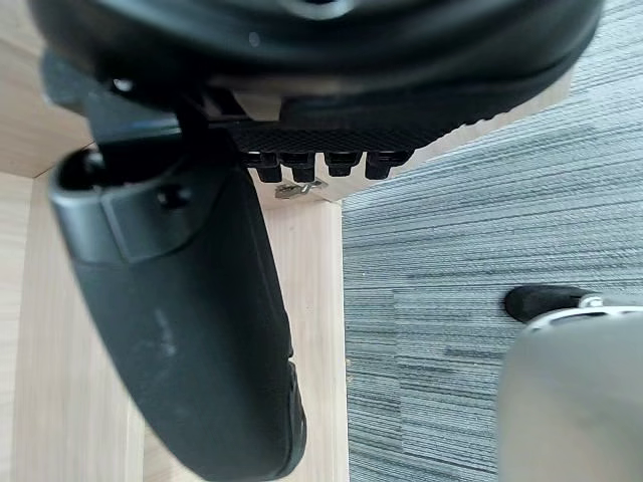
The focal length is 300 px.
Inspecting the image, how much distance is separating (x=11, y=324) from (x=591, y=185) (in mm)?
913

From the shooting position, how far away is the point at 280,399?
0.069 metres

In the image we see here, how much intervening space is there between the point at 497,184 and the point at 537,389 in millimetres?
493

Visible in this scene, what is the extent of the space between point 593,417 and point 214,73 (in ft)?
0.664

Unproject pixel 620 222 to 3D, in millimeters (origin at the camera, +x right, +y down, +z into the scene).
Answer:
(464, -34, 474)

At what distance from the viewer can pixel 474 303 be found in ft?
1.878

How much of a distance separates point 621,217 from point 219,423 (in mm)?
643

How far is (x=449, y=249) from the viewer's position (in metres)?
0.607

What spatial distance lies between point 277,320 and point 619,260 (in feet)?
2.022

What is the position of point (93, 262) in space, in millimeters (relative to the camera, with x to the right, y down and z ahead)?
(-34, 3, 44)

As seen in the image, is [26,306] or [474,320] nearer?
[26,306]

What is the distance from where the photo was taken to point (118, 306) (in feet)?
0.154

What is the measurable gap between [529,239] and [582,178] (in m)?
0.127

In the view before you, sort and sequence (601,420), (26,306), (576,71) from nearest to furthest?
(601,420)
(26,306)
(576,71)

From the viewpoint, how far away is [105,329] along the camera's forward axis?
0.049 meters

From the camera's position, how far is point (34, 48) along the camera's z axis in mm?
245

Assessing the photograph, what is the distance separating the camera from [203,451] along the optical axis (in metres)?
0.063

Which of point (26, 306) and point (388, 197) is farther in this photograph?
point (388, 197)

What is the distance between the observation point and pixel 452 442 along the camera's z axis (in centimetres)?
56.5

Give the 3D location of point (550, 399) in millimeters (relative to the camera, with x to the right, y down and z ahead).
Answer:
(118, 82, 159)

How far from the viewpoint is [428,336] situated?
0.609m

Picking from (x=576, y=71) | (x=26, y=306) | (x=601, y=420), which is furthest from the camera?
(x=576, y=71)

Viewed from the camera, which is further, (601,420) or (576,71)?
(576,71)
